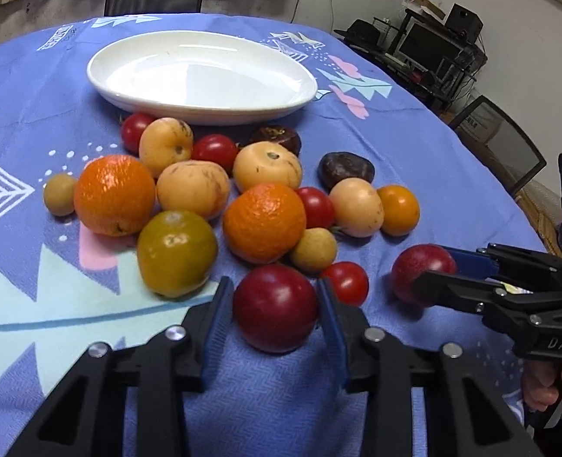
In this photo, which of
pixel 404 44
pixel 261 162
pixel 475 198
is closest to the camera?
pixel 261 162

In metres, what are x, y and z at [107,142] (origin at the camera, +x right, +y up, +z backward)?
(-0.136, 0.066, -0.169)

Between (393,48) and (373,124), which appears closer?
(373,124)

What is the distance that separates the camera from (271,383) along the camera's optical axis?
0.353 ft

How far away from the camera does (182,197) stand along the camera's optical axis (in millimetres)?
129

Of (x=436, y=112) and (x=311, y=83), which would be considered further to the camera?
(x=436, y=112)

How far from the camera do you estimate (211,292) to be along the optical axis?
13.0 cm

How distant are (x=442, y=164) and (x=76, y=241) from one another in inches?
15.79

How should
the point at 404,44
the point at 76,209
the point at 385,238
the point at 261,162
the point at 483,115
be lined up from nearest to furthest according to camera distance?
1. the point at 76,209
2. the point at 261,162
3. the point at 385,238
4. the point at 483,115
5. the point at 404,44

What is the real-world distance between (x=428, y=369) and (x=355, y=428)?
0.066m

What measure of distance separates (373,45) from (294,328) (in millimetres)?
1696

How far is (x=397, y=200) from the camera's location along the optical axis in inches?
7.15

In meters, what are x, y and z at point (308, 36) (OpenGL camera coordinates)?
(0.069, 0.456, -0.515)

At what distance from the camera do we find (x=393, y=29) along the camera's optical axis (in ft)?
4.301

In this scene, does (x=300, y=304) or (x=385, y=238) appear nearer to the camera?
(x=300, y=304)

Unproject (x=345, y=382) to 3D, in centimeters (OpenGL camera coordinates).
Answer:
(1.9, -4.5, -6.8)

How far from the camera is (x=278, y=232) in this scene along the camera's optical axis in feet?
0.423

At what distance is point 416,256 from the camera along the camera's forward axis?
0.457 ft

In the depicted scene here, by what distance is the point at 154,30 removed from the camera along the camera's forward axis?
1.153ft

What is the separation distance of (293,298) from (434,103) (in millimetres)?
1586

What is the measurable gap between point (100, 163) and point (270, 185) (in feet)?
0.296

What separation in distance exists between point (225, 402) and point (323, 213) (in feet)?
0.390

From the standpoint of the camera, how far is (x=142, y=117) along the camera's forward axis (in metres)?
0.163
